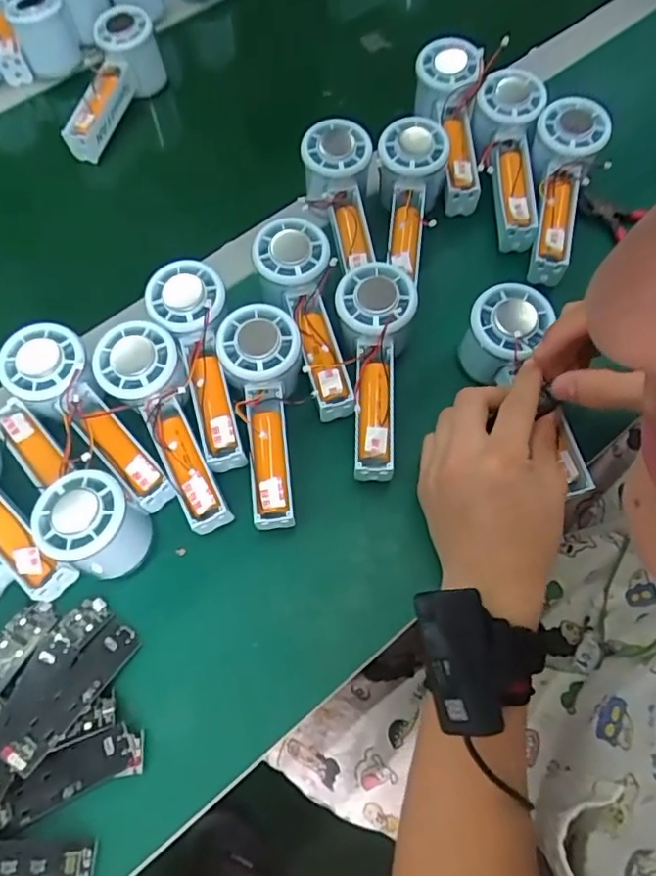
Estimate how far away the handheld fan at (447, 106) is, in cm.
50.3
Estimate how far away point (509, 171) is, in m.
0.469
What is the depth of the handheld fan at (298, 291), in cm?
43.3
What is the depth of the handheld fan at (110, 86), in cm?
56.5
